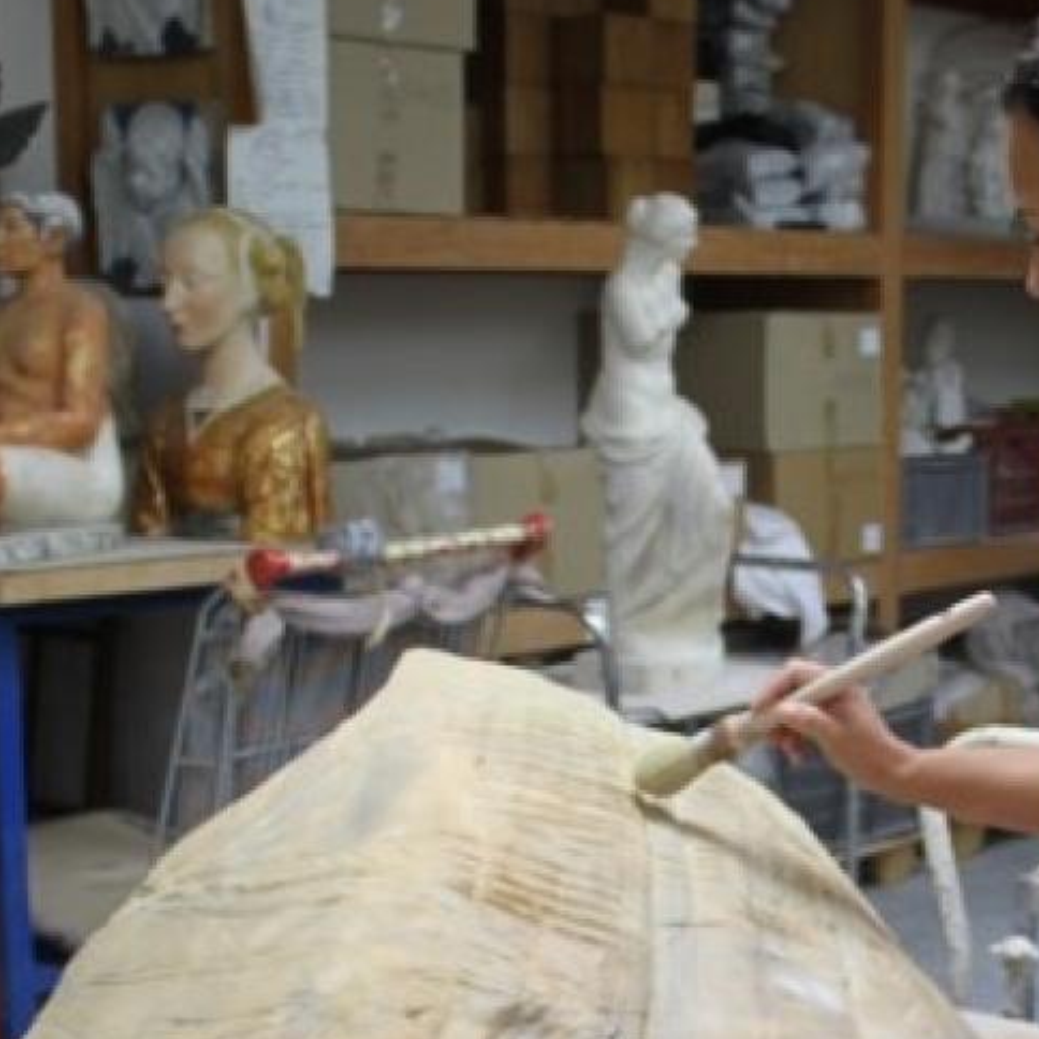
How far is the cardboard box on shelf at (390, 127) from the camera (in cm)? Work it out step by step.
Edges: (399, 45), (399, 214)
Physical size ≈ 31.2 cm
Size in the image = 214 − 45 = 169 px
Focal length ≈ 2500 px
Distance from the camera = focal length × physical size ÷ size in the image = 2500 × 31.2 ÷ 169 = 461.5 cm
